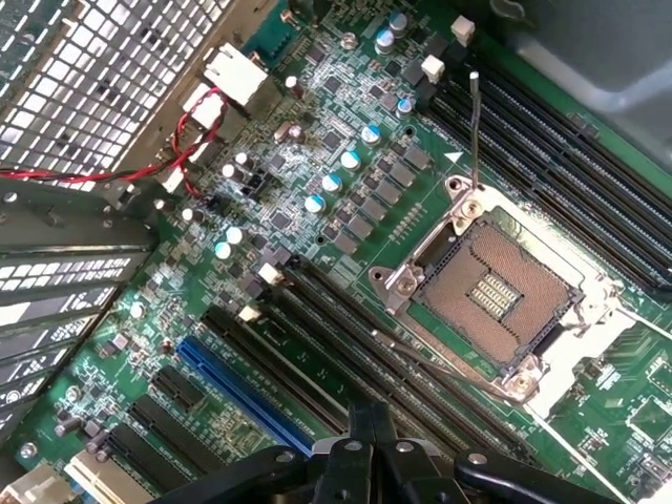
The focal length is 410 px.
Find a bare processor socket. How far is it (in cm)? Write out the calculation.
Pixel: (492, 299)
Edge pixels: (446, 254), (545, 335)
Span in the image = sqrt((545 - 446)**2 + (335 - 254)**2) = 128 px
Actual span ~ 5.9 cm
Depth = focal length * actual span / span in the image = 410 * 5.9 / 128 = 18.9 cm
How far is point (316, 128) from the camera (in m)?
0.20
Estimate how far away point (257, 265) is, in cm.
20.6
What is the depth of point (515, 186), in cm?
19.1
